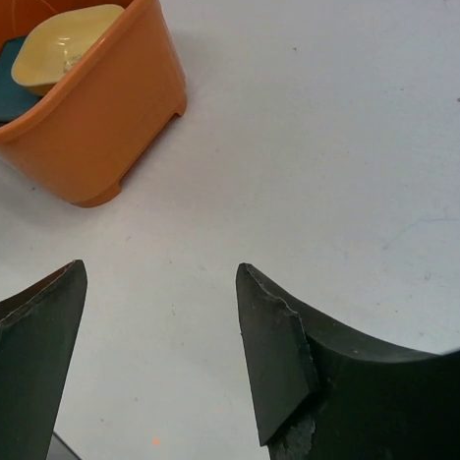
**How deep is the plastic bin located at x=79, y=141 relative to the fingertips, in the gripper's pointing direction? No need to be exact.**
approximately 24 centimetres

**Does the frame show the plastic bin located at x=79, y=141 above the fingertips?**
yes

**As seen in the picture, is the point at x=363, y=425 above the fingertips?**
no

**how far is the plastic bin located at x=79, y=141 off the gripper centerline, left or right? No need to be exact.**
left 10 centimetres

